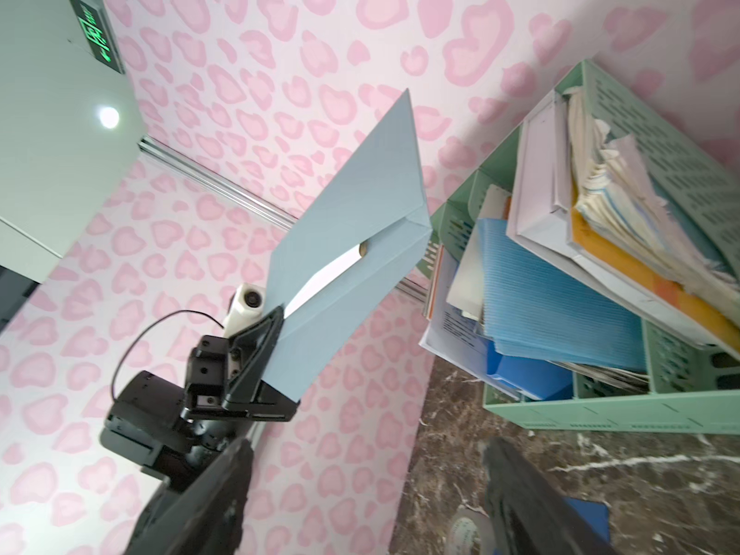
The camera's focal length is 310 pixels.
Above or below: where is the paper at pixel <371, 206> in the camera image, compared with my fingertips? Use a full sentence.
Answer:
The paper at pixel <371, 206> appears above the fingertips in the camera image.
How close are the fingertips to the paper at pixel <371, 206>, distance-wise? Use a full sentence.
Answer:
The distance separating the paper at pixel <371, 206> from the fingertips is 144 mm.
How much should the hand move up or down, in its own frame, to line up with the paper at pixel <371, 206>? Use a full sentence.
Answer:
In the end effector's frame, the vertical correction needed to align with the paper at pixel <371, 206> is 36 mm up.
